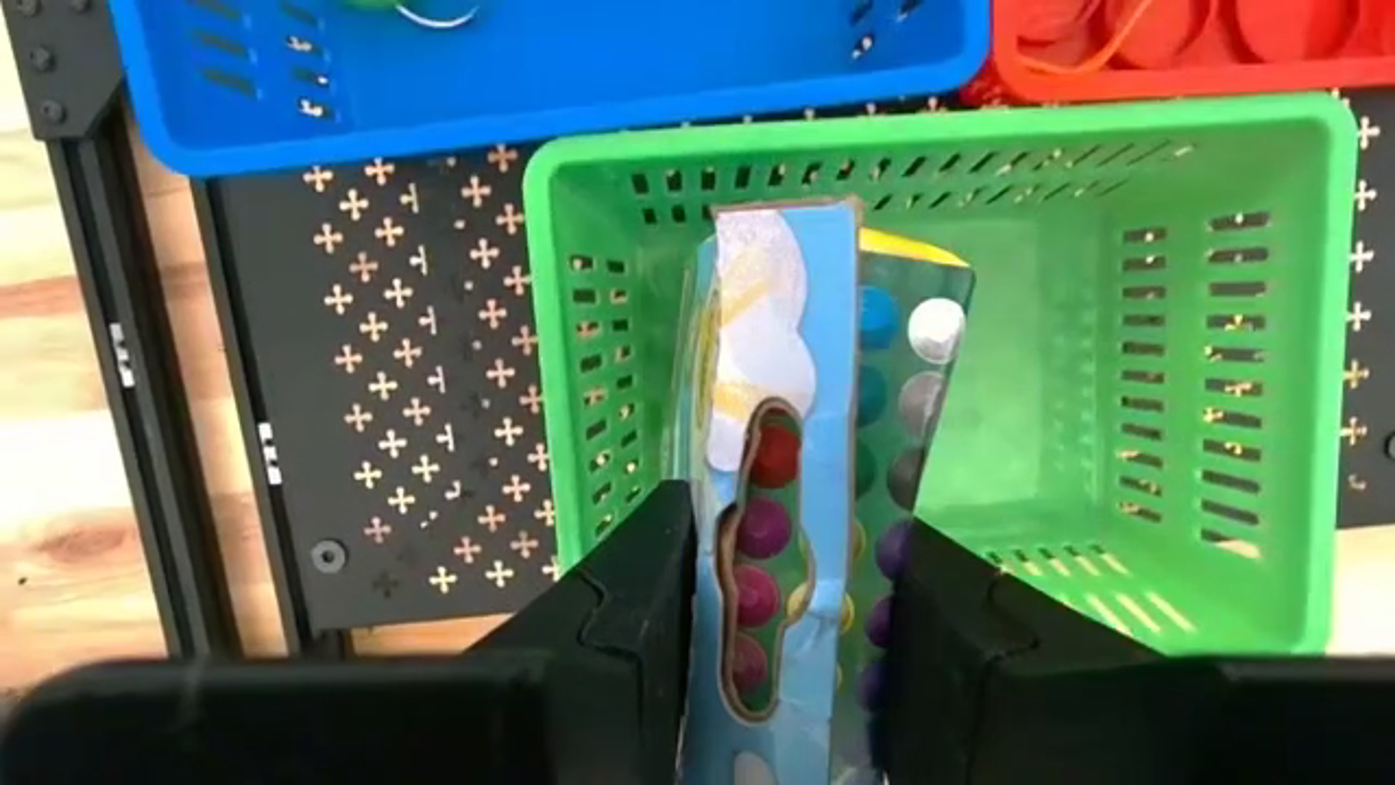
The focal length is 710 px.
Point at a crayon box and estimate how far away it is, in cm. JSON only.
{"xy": [790, 437], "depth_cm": 7.4}
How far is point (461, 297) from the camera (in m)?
0.19
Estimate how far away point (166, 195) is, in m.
0.31
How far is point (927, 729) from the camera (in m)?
0.07
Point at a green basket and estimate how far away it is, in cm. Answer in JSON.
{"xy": [1221, 347], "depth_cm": 15.2}
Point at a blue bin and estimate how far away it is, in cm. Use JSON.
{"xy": [546, 79], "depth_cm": 17.7}
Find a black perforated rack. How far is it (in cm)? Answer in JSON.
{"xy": [373, 437], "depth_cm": 19.0}
